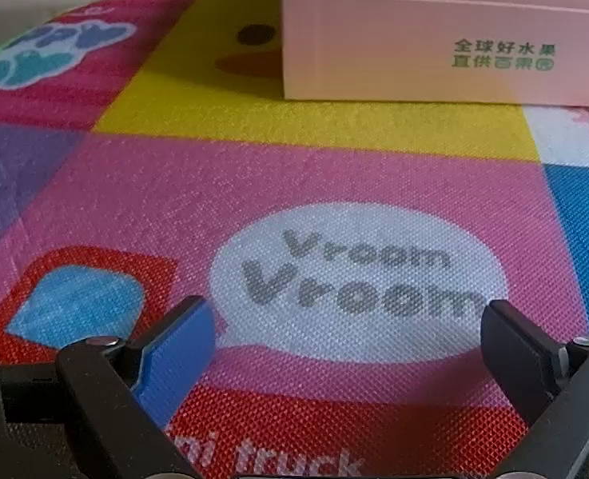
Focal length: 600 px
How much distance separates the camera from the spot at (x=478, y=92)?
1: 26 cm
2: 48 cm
1: 26 cm
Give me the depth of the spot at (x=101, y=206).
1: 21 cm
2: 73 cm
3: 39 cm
1: 21 cm
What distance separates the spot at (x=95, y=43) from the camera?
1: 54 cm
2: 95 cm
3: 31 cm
3: 31 cm
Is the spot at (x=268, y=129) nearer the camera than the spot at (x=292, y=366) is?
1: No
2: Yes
1: No
